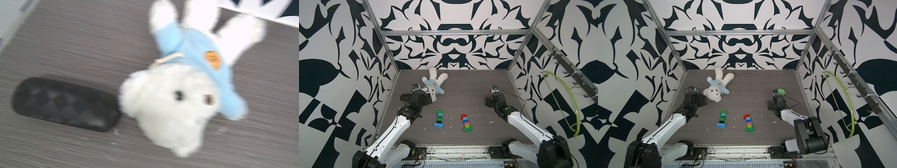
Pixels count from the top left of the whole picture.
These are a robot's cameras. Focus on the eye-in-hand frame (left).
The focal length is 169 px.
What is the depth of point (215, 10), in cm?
31.6
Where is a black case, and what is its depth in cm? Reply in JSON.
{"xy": [66, 105], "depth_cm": 25.1}
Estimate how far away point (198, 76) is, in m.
0.224
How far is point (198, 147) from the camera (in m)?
0.293
